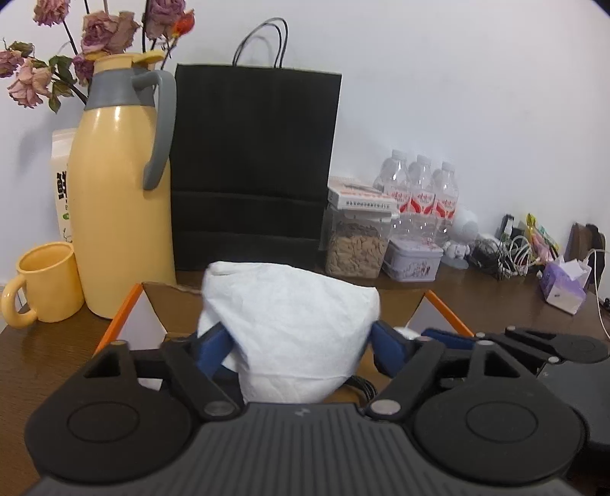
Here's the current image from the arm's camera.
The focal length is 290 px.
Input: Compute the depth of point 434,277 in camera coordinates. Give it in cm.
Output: 52
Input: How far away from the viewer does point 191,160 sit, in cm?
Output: 39
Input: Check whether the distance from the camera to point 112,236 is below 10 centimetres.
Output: no
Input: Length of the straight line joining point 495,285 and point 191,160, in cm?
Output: 65
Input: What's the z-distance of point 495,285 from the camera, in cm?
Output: 53
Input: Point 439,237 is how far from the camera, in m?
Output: 0.57
